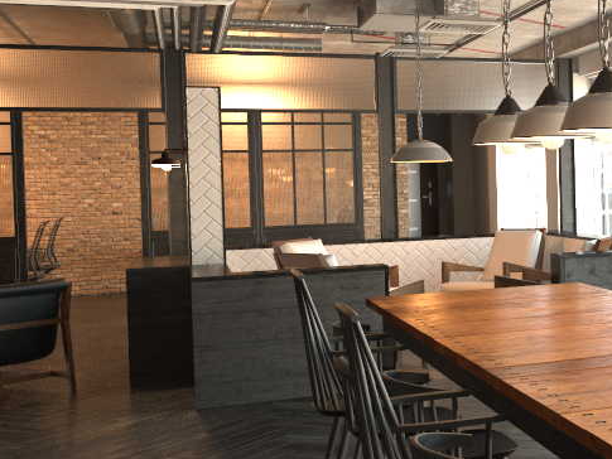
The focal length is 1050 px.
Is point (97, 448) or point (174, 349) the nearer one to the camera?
point (97, 448)

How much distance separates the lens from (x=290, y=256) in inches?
319

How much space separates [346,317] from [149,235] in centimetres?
953

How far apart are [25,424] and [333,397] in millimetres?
3330

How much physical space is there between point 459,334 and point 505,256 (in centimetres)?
621

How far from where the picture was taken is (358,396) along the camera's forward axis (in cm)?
317

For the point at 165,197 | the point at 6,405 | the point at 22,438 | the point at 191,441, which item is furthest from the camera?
the point at 165,197

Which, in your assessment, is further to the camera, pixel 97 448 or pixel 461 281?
pixel 461 281

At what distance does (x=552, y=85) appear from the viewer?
4427 millimetres

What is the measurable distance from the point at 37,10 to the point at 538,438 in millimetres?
9598

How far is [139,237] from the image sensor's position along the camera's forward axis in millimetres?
16198

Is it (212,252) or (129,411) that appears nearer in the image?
(129,411)

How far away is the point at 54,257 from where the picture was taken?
51.0 ft

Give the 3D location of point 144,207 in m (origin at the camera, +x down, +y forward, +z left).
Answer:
(-0.24, 12.46, 1.54)

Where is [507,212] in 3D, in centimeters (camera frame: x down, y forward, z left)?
(-23, 1543, -275)

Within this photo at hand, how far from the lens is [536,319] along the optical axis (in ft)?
14.5

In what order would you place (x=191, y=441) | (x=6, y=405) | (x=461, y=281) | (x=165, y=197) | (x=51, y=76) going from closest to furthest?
(x=191, y=441)
(x=6, y=405)
(x=461, y=281)
(x=51, y=76)
(x=165, y=197)

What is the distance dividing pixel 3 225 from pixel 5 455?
6070 mm

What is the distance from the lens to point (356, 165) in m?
12.6

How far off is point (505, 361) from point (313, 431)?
3.03 meters

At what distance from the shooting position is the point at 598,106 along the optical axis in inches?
144

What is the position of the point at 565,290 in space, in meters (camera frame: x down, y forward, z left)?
(0.33, 5.48, -1.28)

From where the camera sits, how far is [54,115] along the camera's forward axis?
16039mm
